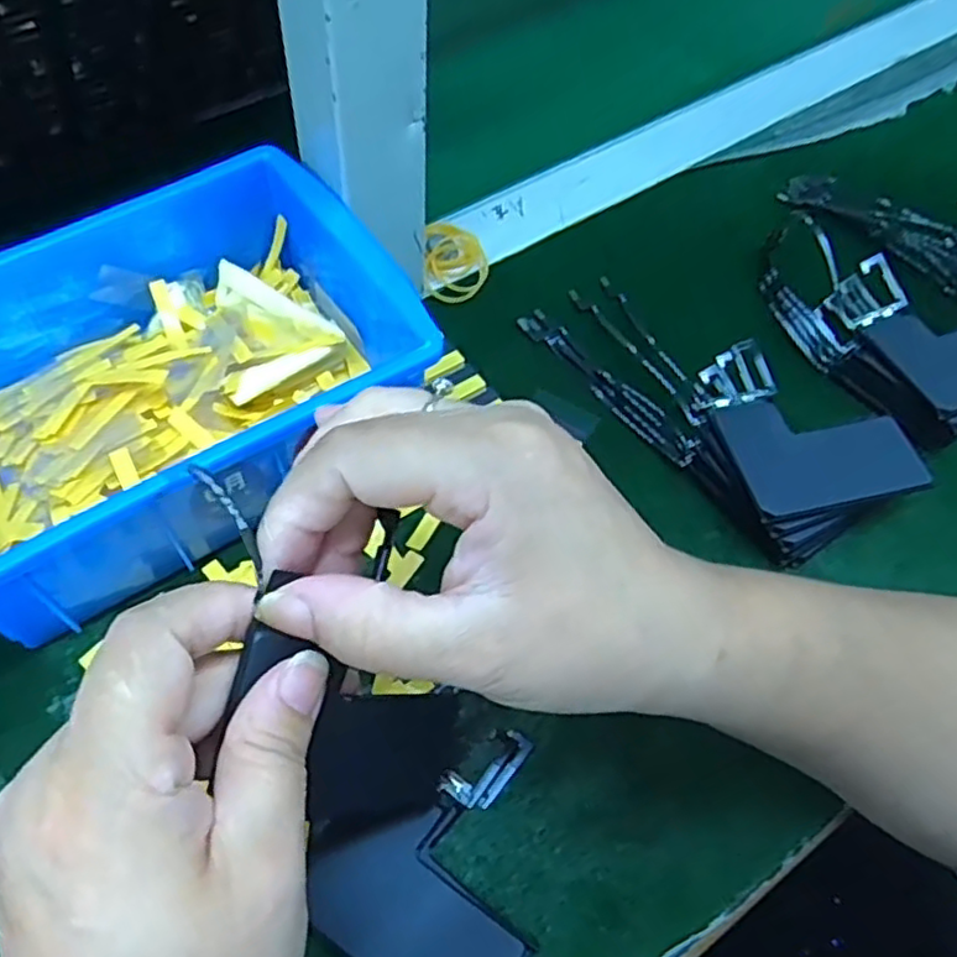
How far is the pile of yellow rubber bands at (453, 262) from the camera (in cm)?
38.7
